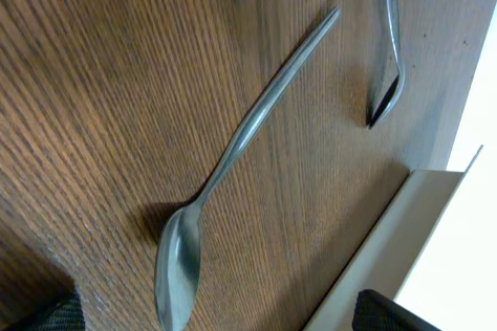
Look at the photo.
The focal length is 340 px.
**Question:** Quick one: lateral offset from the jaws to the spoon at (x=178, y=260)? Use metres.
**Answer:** 0.012 to the left

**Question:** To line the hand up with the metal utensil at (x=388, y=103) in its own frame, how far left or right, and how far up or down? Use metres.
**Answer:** 0.096 to the right and 0.032 up

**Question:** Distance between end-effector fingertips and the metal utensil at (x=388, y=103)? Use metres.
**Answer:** 0.160

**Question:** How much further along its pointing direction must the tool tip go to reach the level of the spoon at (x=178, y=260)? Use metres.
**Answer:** 0.016

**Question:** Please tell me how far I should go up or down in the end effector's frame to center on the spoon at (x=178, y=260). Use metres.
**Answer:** 0.005 up

